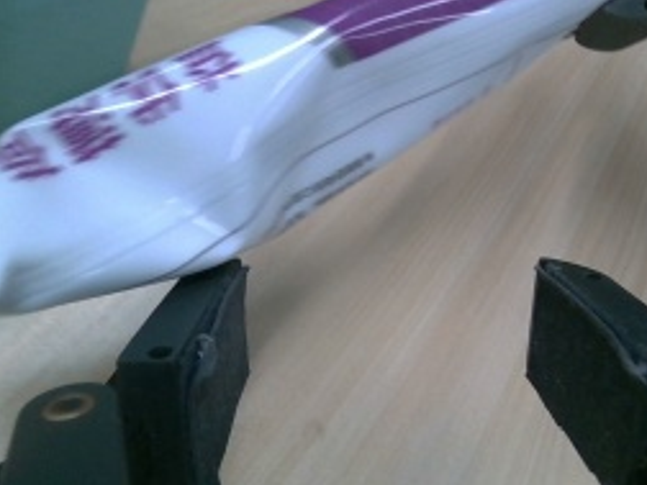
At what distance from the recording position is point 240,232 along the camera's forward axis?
0.09m

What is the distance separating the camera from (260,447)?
13.7 cm

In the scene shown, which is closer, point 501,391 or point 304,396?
point 304,396

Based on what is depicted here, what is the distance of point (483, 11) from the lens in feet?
0.30

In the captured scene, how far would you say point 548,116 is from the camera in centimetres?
27.3

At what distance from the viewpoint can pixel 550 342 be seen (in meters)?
0.09

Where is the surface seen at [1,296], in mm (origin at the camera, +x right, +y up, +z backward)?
(-51, -9, -89)

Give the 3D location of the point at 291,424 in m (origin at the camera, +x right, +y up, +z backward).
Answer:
(-0.008, -0.048, -0.144)

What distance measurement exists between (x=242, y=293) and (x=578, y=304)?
0.05 metres

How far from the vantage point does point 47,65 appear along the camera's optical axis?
127 millimetres

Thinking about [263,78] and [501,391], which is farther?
[501,391]

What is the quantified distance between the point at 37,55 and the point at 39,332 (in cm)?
6.2

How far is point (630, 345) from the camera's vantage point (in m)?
0.07

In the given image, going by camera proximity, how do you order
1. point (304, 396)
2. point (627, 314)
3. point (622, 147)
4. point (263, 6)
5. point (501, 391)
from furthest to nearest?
point (622, 147), point (263, 6), point (501, 391), point (304, 396), point (627, 314)

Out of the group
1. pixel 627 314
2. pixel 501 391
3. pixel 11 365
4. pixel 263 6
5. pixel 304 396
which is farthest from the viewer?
pixel 263 6

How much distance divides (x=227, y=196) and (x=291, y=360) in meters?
0.08

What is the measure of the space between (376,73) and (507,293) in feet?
0.45

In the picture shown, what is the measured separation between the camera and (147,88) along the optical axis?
8.1 cm

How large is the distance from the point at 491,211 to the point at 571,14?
4.50 inches

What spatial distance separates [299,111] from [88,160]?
1.20 inches

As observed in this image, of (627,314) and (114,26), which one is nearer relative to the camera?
(627,314)

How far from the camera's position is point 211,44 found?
3.34 inches

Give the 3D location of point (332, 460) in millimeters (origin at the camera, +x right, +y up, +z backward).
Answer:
(2, -57, -143)
